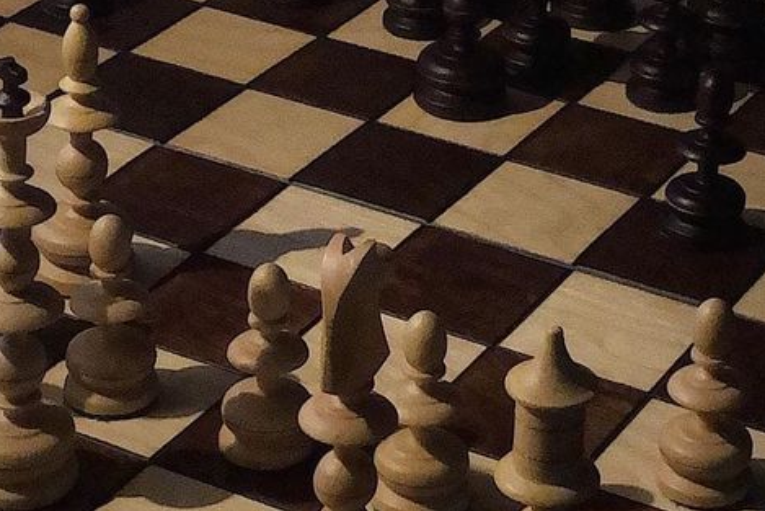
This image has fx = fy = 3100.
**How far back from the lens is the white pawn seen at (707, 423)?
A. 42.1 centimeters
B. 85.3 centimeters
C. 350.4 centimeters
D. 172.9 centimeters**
B.

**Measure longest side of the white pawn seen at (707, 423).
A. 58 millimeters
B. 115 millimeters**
A.

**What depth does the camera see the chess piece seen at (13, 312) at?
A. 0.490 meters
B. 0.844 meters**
B.

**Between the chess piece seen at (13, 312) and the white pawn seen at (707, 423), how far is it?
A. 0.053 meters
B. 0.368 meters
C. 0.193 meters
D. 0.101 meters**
C.

